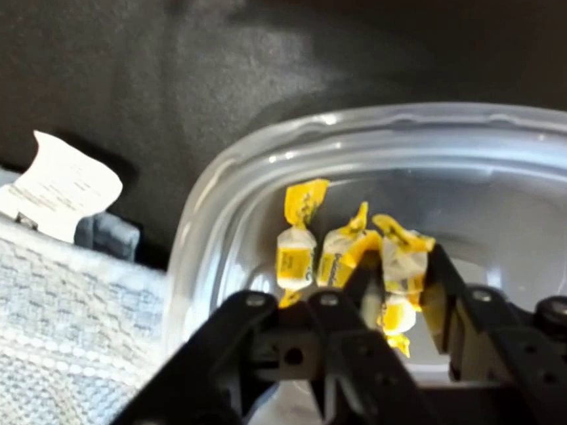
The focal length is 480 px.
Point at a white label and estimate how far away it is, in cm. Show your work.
Location: (67, 187)
Edges: (35, 229), (79, 152)
Size in the image = √((79 - 35)² + (229 - 152)²) = 89 px
Physical size ≈ 3.2 cm
Depth = focal length · physical size / size in the image = 480 · 3.2 / 89 = 17.3 cm
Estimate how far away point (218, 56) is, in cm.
16.6
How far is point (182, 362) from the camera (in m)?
0.101
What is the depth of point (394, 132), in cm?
16.0
